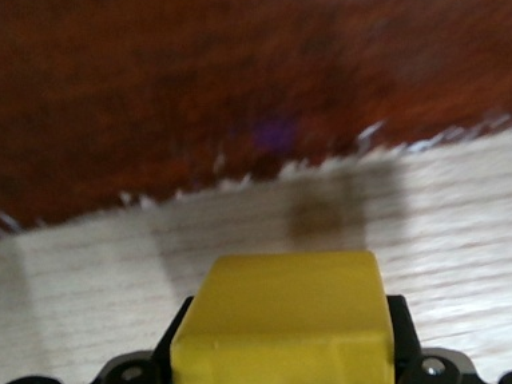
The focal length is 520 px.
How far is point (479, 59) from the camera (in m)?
0.083
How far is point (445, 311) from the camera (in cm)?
17.9
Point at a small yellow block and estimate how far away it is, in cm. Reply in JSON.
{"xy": [282, 347], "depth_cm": 11.3}
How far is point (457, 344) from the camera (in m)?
0.181
